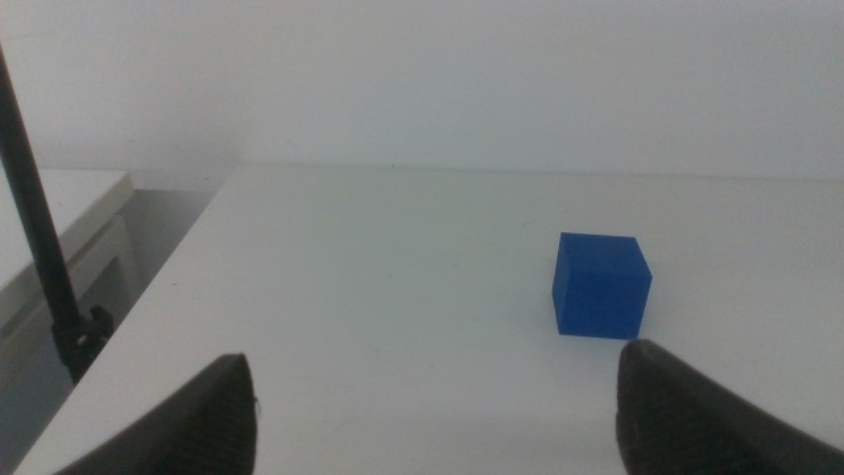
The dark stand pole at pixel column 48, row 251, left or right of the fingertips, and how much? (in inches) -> left by 9.8
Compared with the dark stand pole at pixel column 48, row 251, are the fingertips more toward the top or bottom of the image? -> bottom
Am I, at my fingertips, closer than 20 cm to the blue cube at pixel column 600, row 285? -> no
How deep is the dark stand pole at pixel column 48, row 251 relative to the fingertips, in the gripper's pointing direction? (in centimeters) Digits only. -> 26.6
